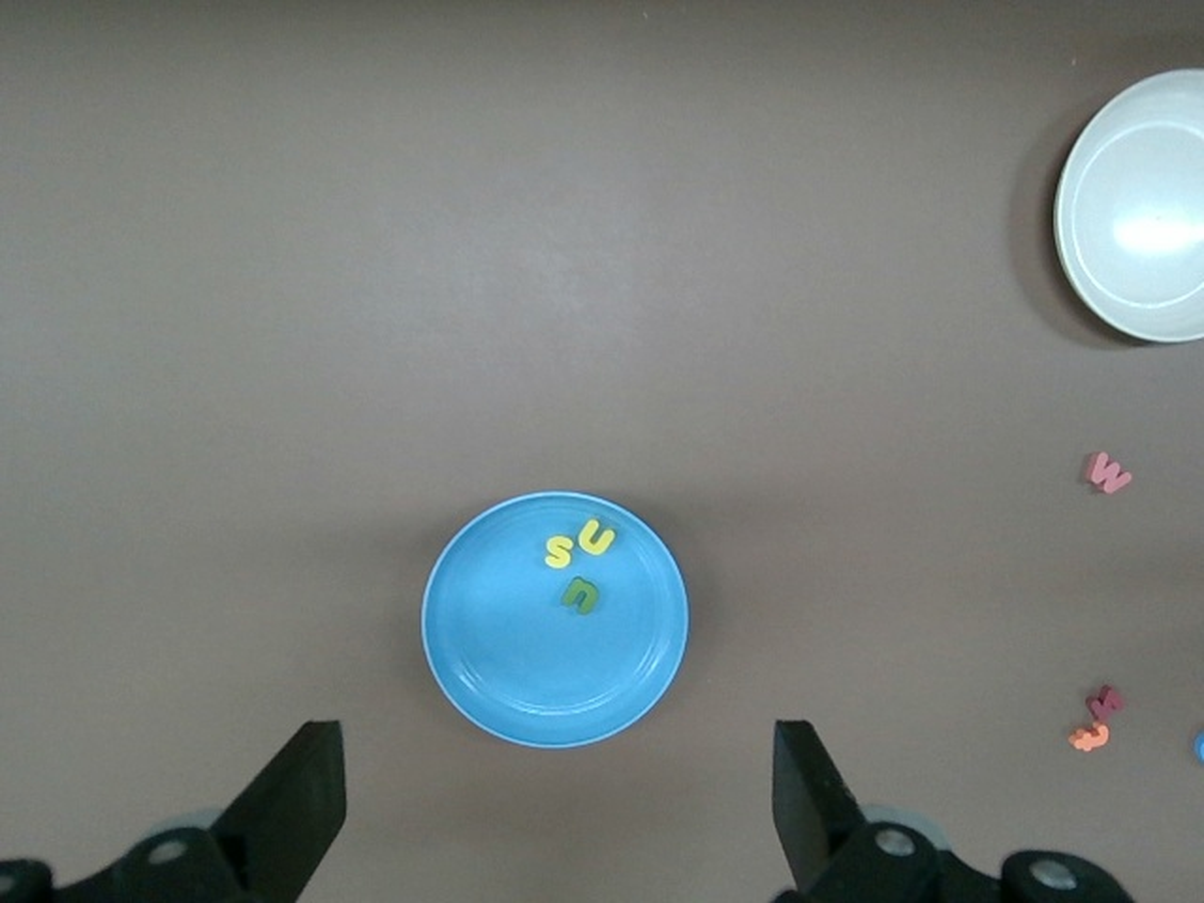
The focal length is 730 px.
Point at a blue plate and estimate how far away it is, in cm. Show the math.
Position in the image: (554, 606)
Edge pixels: (422, 619), (687, 619)
Apparent size = 687 - 422 = 265 px
True size ≈ 19.7 cm
Depth = focal length × true size / apparent size = 730 × 19.7 / 265 = 54.3 cm
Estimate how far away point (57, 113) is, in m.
0.497
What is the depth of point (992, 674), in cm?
60.0
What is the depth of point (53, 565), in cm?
53.3
